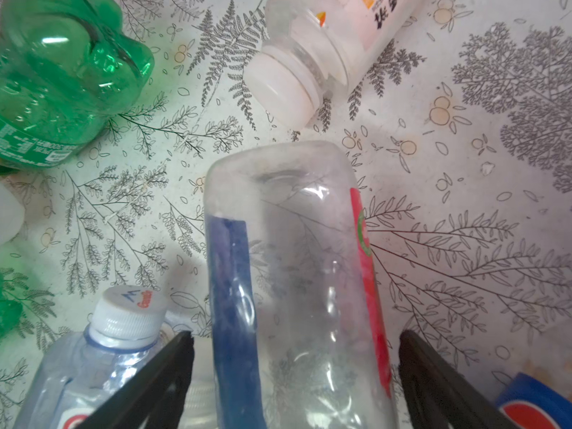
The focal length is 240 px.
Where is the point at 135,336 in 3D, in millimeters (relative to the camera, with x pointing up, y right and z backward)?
(-56, -73, -123)

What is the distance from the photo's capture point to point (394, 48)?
14.4 cm

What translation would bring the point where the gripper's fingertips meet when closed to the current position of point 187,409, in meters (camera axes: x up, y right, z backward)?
(-0.030, -0.046, -0.012)

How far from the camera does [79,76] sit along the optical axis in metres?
0.126

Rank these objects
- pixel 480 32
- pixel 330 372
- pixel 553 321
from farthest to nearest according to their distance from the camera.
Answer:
pixel 480 32
pixel 553 321
pixel 330 372

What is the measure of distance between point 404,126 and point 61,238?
0.249 metres

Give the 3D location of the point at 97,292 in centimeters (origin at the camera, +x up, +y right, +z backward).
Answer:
(-5.0, -12.9, -17.3)

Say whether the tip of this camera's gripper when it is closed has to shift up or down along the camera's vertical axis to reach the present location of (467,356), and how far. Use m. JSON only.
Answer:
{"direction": "down", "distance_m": 0.019}

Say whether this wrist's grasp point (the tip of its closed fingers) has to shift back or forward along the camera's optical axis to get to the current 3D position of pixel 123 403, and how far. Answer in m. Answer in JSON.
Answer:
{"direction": "back", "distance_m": 0.030}

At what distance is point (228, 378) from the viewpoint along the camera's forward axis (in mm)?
83

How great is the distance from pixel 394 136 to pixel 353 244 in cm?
8.6

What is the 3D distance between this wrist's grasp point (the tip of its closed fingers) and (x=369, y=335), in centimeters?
3.1

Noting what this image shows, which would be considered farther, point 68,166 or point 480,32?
point 68,166

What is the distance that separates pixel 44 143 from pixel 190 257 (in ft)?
0.358

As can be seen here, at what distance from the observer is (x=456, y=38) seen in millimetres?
135

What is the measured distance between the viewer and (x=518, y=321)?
0.114 metres

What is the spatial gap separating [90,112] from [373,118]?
0.555ft

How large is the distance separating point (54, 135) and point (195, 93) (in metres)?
0.086

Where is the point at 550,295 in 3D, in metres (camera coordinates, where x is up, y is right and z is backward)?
(-0.037, 0.130, -0.112)

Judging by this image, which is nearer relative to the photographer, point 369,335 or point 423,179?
point 369,335

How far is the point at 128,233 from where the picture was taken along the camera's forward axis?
17.3 cm

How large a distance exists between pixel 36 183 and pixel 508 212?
322 mm

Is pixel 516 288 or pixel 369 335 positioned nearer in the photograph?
pixel 369 335

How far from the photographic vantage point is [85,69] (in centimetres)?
12.6

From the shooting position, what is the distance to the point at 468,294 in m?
0.120

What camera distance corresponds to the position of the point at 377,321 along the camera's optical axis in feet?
0.266

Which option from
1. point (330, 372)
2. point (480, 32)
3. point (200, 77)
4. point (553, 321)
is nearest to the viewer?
point (330, 372)
